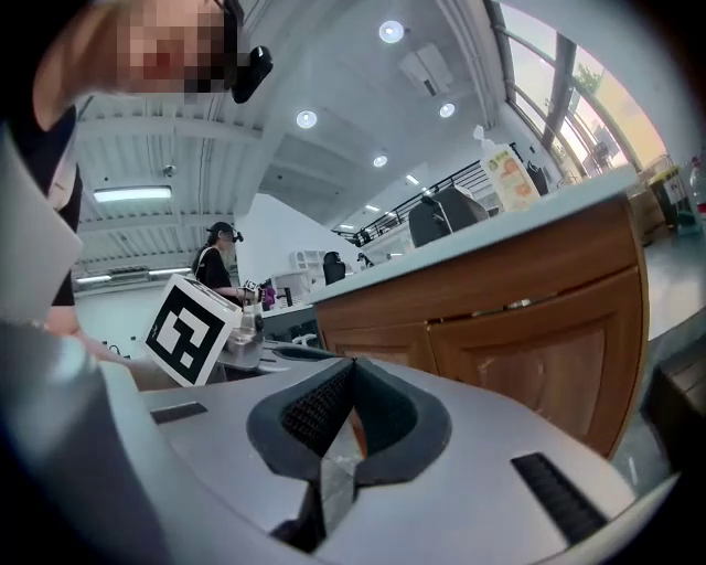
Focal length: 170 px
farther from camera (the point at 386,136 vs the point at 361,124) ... The point at 386,136.
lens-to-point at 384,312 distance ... 0.28 m.
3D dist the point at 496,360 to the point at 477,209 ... 0.79 m.
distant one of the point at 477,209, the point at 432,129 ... The point at 432,129.
